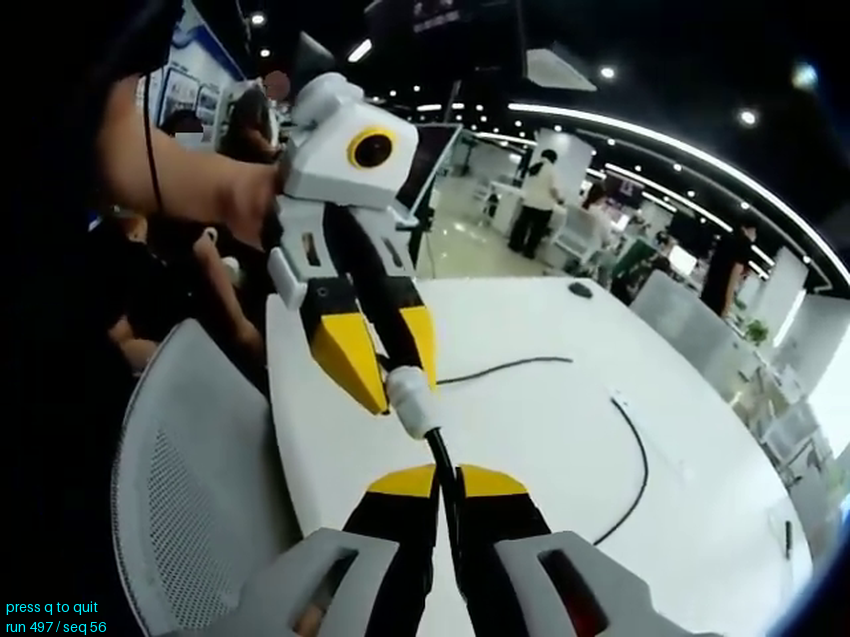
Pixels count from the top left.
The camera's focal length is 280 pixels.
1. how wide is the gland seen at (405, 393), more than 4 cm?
no
